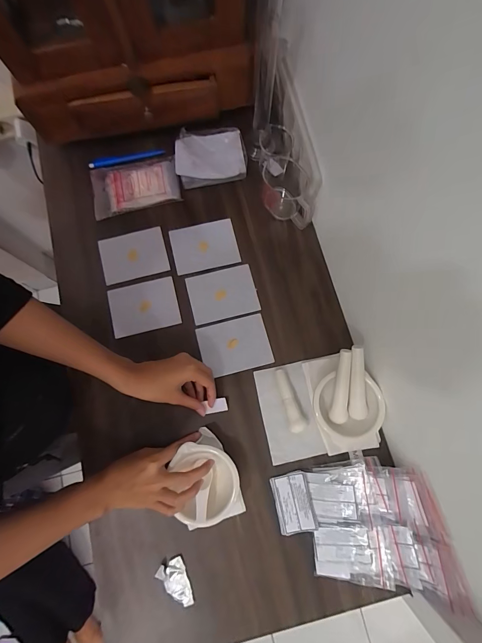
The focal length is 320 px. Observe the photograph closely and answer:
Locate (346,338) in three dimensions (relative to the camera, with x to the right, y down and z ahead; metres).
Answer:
(0.172, 0.027, 0.521)

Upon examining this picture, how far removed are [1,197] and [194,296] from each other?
0.831 metres

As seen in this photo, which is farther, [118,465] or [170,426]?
[170,426]

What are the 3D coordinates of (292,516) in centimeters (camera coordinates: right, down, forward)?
(7.2, 27.5, 45.2)

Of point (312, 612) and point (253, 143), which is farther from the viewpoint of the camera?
point (253, 143)

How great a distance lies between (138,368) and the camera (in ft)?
1.408

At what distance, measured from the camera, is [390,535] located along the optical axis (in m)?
0.418

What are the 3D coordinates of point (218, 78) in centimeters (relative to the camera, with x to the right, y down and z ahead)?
(-3.9, -41.8, 55.2)

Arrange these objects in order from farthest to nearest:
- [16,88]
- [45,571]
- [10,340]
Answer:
1. [45,571]
2. [16,88]
3. [10,340]

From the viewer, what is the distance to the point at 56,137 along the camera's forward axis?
56.0cm

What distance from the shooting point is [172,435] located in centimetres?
48.5

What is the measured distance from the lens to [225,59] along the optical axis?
1.709ft

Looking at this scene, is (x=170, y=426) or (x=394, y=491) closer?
(x=394, y=491)

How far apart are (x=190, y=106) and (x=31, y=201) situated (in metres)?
0.703

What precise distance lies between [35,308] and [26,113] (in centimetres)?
36.7

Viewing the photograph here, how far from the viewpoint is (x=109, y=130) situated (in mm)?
558

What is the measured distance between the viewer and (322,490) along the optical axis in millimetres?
448

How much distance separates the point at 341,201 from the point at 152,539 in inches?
23.63

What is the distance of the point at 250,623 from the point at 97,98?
79.2 cm

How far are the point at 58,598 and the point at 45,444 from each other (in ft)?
3.119

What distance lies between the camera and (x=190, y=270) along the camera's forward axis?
1.795 ft

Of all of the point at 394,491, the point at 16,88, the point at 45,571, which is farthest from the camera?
the point at 45,571

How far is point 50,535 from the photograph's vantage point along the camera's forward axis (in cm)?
37.0
